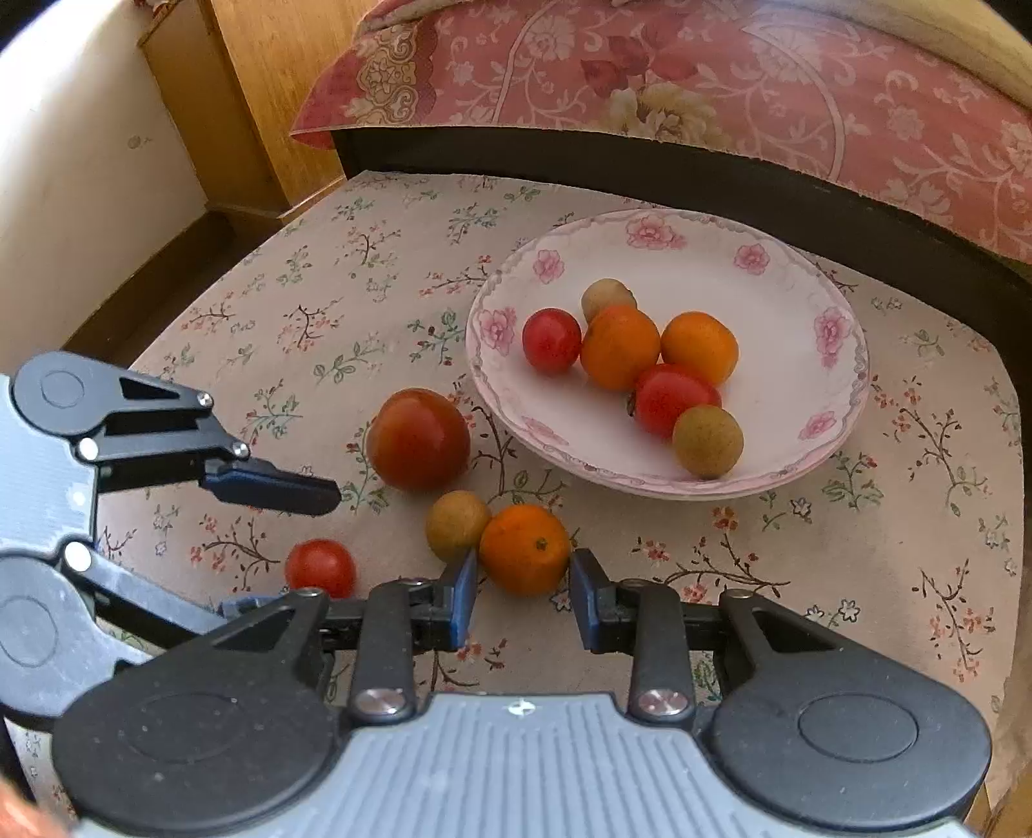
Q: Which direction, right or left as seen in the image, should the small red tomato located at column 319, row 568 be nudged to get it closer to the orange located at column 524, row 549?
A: right
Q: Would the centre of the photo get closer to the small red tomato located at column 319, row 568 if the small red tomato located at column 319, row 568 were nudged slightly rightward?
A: yes
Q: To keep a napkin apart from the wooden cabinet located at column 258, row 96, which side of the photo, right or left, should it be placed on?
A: right
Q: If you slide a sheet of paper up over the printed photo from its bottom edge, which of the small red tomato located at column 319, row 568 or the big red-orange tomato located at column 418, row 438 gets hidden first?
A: the small red tomato
